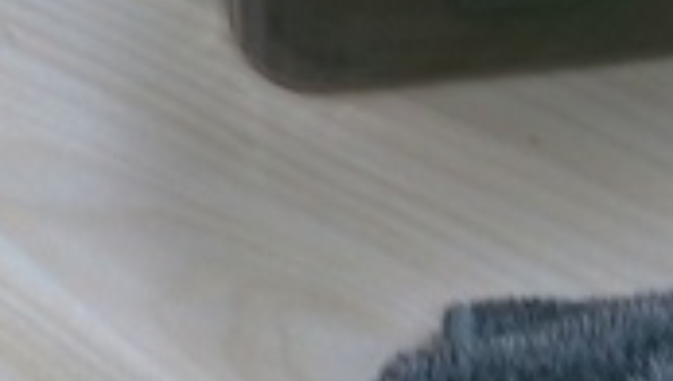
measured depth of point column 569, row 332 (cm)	17.8
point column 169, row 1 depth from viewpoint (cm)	27.2
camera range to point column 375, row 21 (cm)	23.2
